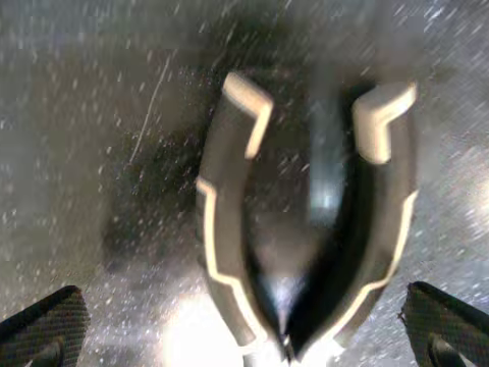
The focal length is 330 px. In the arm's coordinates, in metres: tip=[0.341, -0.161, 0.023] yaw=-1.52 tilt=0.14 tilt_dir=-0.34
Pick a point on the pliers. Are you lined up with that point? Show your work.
Pliers: at (225, 234)
Spot straight below the gripper: (238, 292)
Error right in the image: about -0.004 m
Error up in the image: about 0.020 m
Image right, in the arm's axes = (cos(yaw), sin(yaw)) = (cos(-1.52), sin(-1.52)) = (0.051, -0.999)
Image up, in the arm's axes = (-sin(yaw), cos(yaw)) = (0.999, 0.051)
Move = error right * image right + error up * image up = -0.004 * (0.051, -0.999) + 0.020 * (0.999, 0.051) = (0.020, 0.005) m
Goal = tip + move = (0.341, -0.161) + (0.020, 0.005) = (0.361, -0.156) m
Length of the move = sqrt(0.020^2 + 0.005^2) = 0.021 m
Lined up (within 0.02 m)? 0.021 >= 0.02, so no
